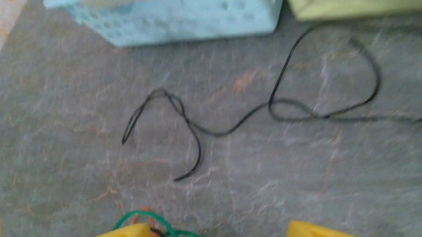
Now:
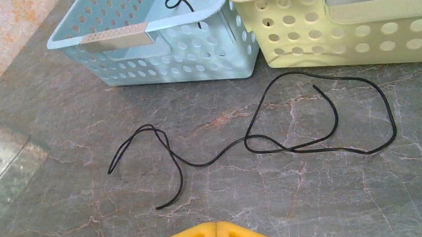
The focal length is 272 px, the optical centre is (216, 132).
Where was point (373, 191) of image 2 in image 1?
[421, 165]
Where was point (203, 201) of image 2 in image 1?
[223, 172]
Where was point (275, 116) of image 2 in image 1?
[303, 76]
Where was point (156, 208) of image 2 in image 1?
[174, 180]
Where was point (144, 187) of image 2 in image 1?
[160, 157]
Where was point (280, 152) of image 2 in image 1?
[310, 119]
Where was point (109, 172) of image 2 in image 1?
[123, 141]
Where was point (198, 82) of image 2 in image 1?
[214, 40]
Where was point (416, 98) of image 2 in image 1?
out of view
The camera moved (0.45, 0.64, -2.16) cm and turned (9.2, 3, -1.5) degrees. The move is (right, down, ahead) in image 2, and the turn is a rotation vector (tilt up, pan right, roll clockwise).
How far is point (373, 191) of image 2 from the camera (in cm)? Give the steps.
In image 1: (421, 165)
Lens distortion: small
Without the rotation = (421, 165) rotated by (-9.2, -3, 1.5) degrees = (404, 214)
Parallax in x = 404 − 373 = 31 px
Pixels from centre = 404 − 216 = 188 px
Depth = (focal length × move right − pixels from centre × move ahead) / parallax = (272 × 0.45 − 188 × (-2.16)) / 31 = (122.4 − (-406.08)) / 31 = 528.48 / 31 = 17.0 cm
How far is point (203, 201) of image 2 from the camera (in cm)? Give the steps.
In image 1: (223, 172)
Lens distortion: small
Without the rotation = (223, 172) rotated by (-9.2, -3, 1.5) degrees = (207, 218)
Parallax in y = 218 − 201 = 17 px
Pixels from centre = 218 − 132 = 86 px
Depth = (focal length × move down − pixels from centre × move ahead) / parallax = (272 × 0.64 − 86 × (-2.16)) / 17 = (174.08 − (-185.76)) / 17 = 359.84 / 17 = 21.2 cm
